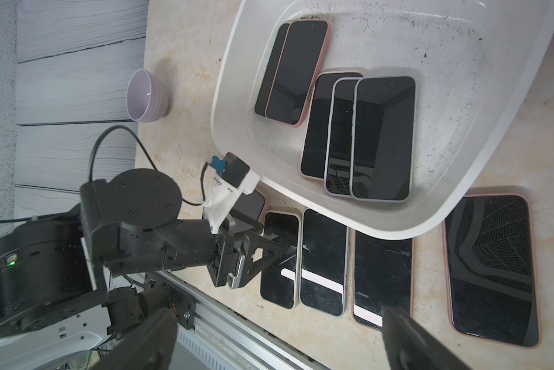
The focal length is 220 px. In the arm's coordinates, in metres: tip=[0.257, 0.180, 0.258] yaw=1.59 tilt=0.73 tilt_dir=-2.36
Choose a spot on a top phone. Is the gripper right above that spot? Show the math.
Top phone: at (384, 136)
Where the gripper would land: (372, 230)
Offset right in the picture ~ 0.016 m
Offset up in the picture ~ 0.118 m
Picture right, in the arm's axes = (cos(yaw), sin(yaw)) = (cos(1.59), sin(1.59)) = (-0.019, 1.000)
Picture up, in the arm's axes = (-sin(yaw), cos(yaw)) = (-1.000, -0.019)
Move = offset right * picture right + offset up * picture up = 0.016 * (-0.019, 1.000) + 0.118 * (-1.000, -0.019) = (-0.118, 0.014) m
Target = tip + move = (0.257, 0.180) + (-0.118, 0.014) = (0.139, 0.194) m
Distance to move = sqrt((-0.118)**2 + 0.014**2) = 0.119 m
Lined up (within 0.02 m)? 0.119 >= 0.02, so no
